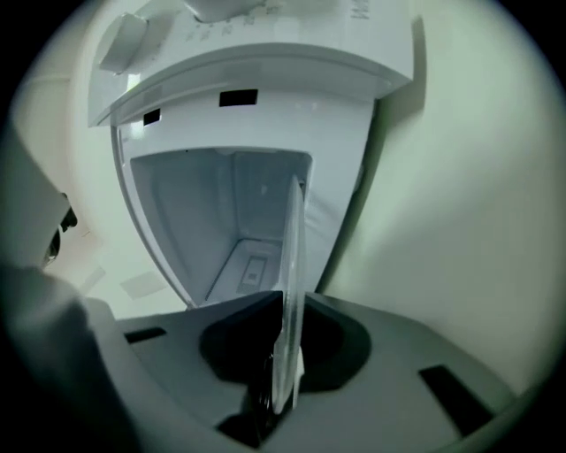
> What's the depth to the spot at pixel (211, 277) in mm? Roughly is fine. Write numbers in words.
Two hundred seventy-one millimetres.
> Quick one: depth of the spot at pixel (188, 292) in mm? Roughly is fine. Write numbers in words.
One hundred ninety-eight millimetres.
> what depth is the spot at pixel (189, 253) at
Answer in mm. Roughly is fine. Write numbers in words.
One hundred ninety-six millimetres.
